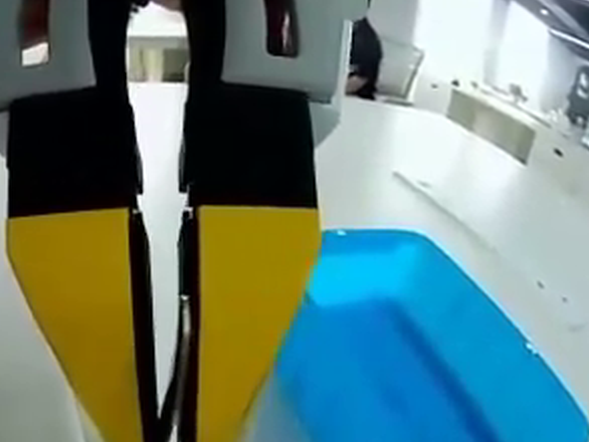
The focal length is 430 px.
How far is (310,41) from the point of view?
0.08 m

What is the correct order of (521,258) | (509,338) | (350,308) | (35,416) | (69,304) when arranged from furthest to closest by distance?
(521,258), (350,308), (509,338), (35,416), (69,304)

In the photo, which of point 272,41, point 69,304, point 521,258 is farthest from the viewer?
point 521,258

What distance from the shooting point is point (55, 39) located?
0.214 ft

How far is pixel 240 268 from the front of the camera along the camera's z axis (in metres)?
0.07

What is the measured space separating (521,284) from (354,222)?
0.591 feet

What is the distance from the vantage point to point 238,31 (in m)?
0.07

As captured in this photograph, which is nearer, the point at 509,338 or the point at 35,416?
the point at 35,416

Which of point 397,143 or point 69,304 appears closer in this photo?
point 69,304

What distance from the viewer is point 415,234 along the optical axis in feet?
0.89

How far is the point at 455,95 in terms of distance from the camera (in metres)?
2.96

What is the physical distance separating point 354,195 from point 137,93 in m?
0.46

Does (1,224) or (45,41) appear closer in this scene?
(45,41)

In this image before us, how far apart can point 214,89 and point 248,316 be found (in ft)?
0.13

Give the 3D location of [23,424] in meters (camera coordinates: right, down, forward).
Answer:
(-0.112, 0.085, 0.137)

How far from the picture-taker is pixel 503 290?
1.157 feet

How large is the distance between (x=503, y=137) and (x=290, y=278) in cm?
336.6

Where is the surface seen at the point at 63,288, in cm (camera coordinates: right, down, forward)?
(-3.6, 1.0, 5.8)

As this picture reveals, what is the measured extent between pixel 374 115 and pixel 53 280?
87.8 centimetres

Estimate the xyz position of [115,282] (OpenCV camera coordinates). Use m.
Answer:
(-0.028, 0.009, 0.061)

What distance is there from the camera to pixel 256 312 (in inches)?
2.68

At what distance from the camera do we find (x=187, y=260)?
0.219 ft
